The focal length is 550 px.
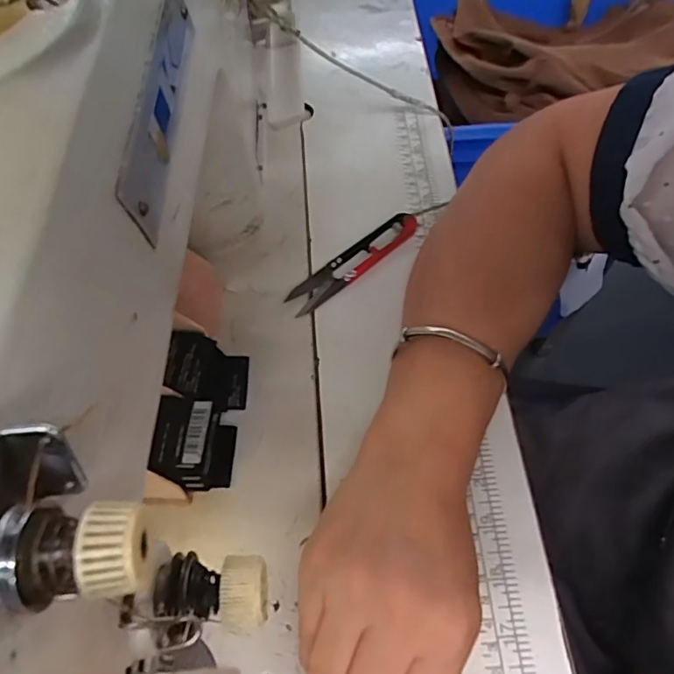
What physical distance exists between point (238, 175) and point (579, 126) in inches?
7.98

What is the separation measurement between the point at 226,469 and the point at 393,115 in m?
0.309

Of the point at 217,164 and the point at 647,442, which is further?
the point at 647,442

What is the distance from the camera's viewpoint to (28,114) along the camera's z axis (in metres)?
0.129

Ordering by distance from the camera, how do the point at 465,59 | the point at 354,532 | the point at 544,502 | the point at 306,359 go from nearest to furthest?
1. the point at 354,532
2. the point at 306,359
3. the point at 544,502
4. the point at 465,59

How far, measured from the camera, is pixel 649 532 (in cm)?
45.5

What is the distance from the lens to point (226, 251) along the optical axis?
37.2 centimetres

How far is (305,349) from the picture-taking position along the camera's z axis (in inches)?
13.61

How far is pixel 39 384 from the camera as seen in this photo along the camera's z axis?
110 mm

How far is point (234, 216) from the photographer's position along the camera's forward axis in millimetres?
363

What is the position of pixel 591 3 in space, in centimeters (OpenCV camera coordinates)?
(33.3, -43.6, 72.2)

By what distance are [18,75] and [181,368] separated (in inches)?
7.64

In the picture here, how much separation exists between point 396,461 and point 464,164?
399 mm

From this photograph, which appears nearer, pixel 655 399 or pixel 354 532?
pixel 354 532

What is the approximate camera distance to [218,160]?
1.069 ft

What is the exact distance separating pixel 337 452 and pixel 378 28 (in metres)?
0.417

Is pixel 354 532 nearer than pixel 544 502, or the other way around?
pixel 354 532

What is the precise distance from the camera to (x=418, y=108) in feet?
1.435

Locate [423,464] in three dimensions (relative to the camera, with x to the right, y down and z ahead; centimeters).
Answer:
(4.0, 5.9, 25.4)

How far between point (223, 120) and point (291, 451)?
0.190 meters

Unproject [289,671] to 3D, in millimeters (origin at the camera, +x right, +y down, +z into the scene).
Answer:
(-23, 159, 262)

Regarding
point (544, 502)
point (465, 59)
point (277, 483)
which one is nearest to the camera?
point (277, 483)

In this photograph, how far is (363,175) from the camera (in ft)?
1.353
